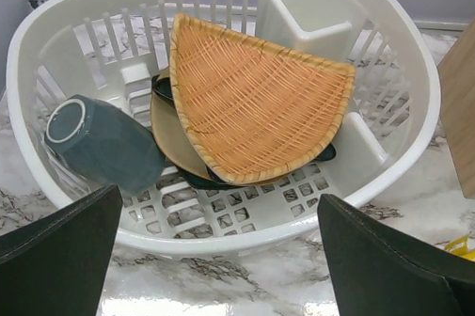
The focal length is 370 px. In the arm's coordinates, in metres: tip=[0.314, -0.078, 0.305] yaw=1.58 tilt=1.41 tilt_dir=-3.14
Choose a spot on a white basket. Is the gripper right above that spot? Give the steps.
White basket: at (323, 7)
Spot straight below the gripper: (211, 309)
Error right in the picture ≈ 0.135 m
Error up in the picture ≈ 0.350 m
Picture right, in the arm's axes = (cos(yaw), sin(yaw)) = (cos(1.58), sin(1.58)) = (-0.009, 1.000)
Picture up, in the arm's axes = (-sin(yaw), cos(yaw)) = (-1.000, -0.009)
Move = error right × picture right + error up × picture up = 0.135 × (-0.009, 1.000) + 0.350 × (-1.000, -0.009) = (-0.351, 0.132) m
Target = tip + move = (0.314, -0.078) + (-0.351, 0.132) = (-0.037, 0.054) m
Distance to move = √((-0.351)² + 0.132²) = 0.375 m
Lined up (within 0.02 m)? 0.375 ≥ 0.02, so no
